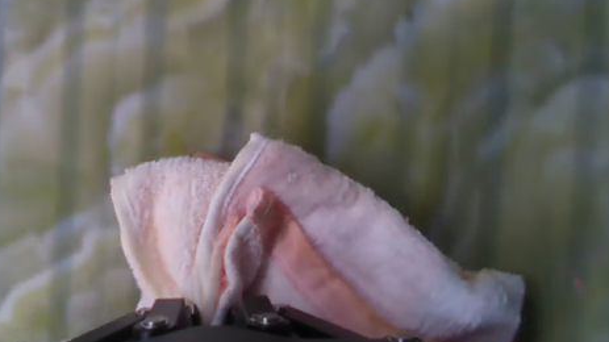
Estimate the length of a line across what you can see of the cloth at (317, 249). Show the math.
Physical size ≈ 15.3 cm
Opposite edges: (112, 197), (521, 302)
Size in pixels = sqrt((521 - 112)^2 + (302 - 197)^2) = 422 px
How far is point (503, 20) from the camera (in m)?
0.272
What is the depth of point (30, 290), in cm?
29.7
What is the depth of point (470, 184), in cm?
27.5
